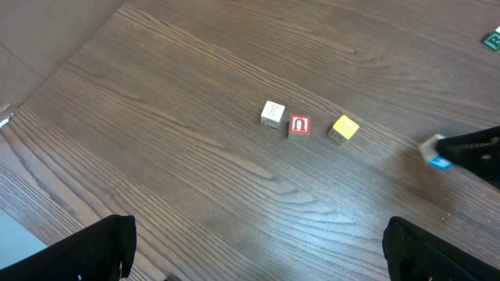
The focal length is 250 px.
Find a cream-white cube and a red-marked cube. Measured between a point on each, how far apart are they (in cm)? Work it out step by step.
Cream-white cube: at (271, 115), depth ≈ 39.3 cm
Red-marked cube: at (299, 128), depth ≈ 38.4 cm
Gap in the image plane ≈ 4.6 cm
Depth gap = 39.3 − 38.4 = 0.9 cm
Distance = √(gap in the image plane² + depth gap²) = √(4.6² + 0.9²) = 4.7 cm
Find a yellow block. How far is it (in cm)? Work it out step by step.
Pixel: (346, 127)
Opposite edges: (338, 120), (354, 133)
Span in pixels = √((354 − 338)² + (133 − 120)²) = 21 px
Real span ≈ 3.0 cm
Distance = focal length × real span ÷ span in pixels = 250 × 3.0 ÷ 21 = 35.7 cm
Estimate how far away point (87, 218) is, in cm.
38.0
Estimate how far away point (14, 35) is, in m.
0.400
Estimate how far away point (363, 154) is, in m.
0.397
